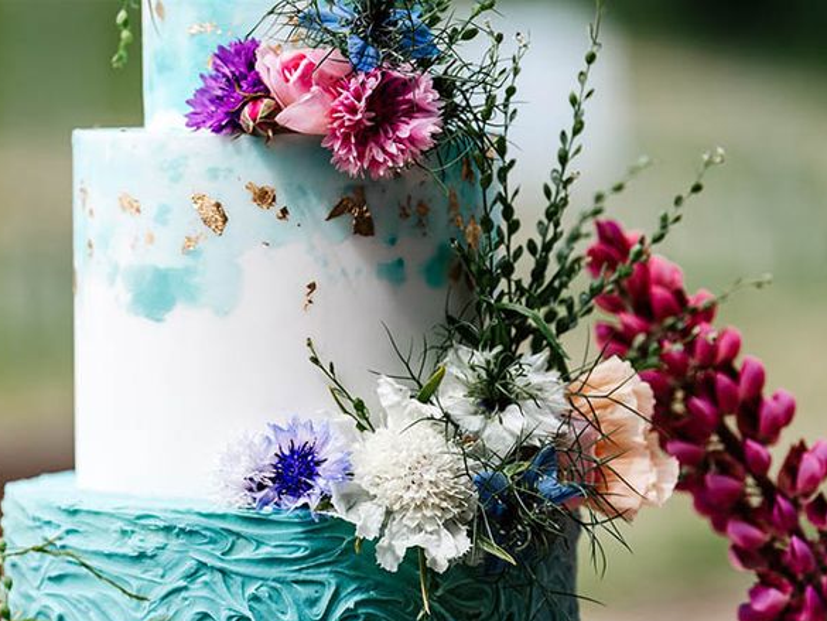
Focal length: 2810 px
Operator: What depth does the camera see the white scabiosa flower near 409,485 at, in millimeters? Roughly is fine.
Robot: 984
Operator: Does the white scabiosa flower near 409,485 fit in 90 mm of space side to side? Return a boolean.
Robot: true
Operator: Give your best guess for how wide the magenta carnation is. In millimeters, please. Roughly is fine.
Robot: 43
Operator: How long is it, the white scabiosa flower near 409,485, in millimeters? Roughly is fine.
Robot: 70
